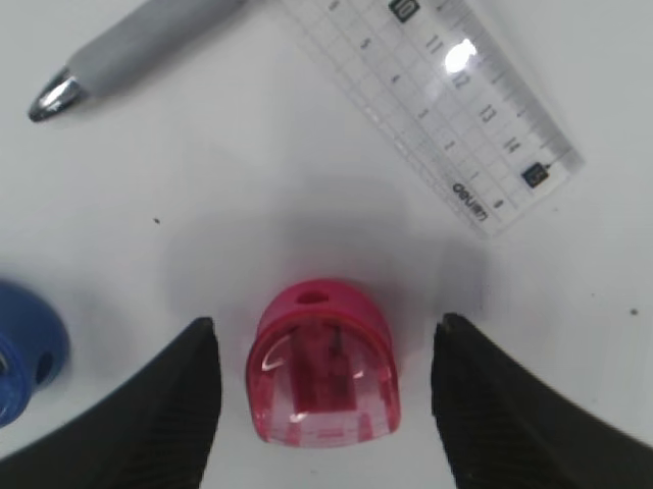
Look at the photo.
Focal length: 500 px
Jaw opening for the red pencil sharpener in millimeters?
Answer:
About 35 millimeters.
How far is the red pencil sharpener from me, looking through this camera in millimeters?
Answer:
About 120 millimeters.
